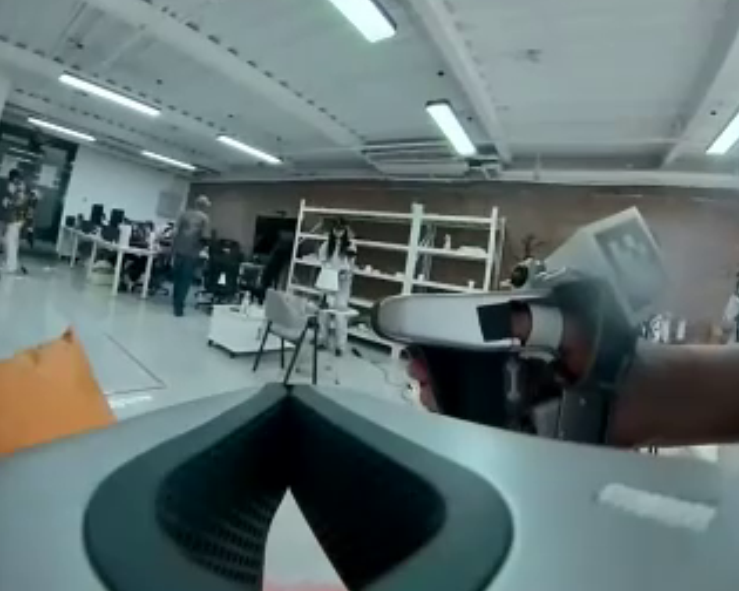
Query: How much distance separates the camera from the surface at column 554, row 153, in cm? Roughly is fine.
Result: Around 423 cm.
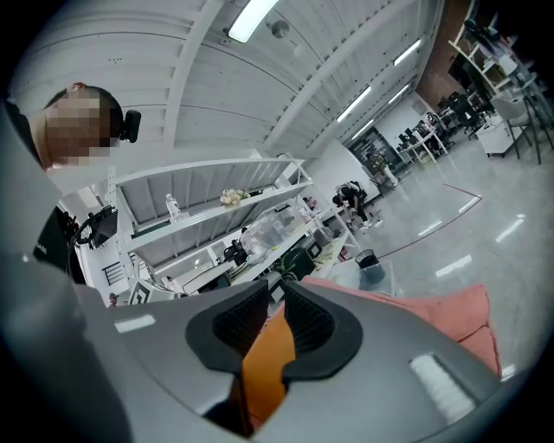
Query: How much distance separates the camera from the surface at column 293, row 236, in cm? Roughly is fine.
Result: Around 101 cm.
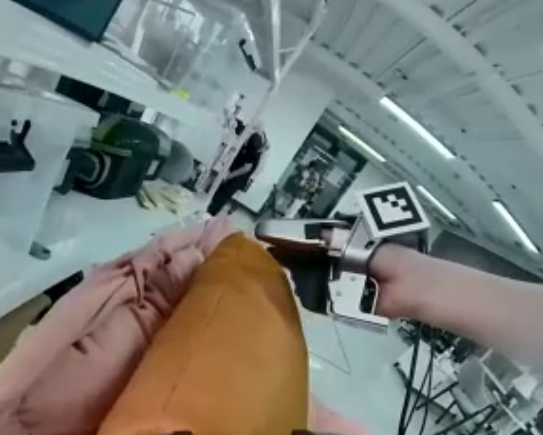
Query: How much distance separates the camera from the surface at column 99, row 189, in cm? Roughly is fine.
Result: Around 85 cm.
